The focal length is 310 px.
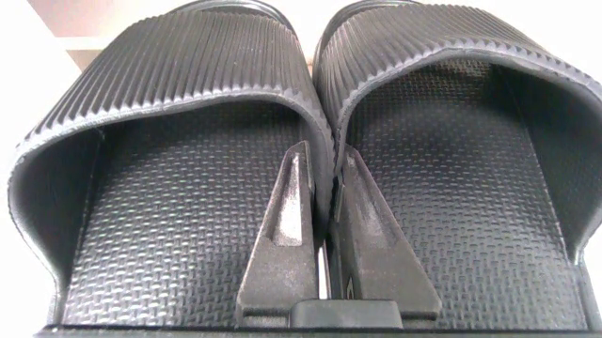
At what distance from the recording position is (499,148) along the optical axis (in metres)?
0.211

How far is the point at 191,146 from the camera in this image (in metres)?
0.206

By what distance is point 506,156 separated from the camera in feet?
0.685

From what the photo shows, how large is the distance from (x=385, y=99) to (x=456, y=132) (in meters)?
0.055

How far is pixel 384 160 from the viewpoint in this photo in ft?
0.673

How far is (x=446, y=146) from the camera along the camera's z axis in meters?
0.211

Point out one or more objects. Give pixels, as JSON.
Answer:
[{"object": "black slippers", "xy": [188, 207]}]

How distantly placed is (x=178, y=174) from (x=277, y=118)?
7.5 cm

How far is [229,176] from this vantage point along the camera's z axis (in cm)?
19.9

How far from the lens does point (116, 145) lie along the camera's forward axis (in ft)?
0.657

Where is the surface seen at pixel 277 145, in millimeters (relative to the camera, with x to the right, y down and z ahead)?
(-13, -15, 206)

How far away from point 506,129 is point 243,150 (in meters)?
0.185

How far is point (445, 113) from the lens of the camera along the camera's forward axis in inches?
8.68

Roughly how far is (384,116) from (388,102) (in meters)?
0.013

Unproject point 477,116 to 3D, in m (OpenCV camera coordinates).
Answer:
(0.129, -0.037, 0.219)
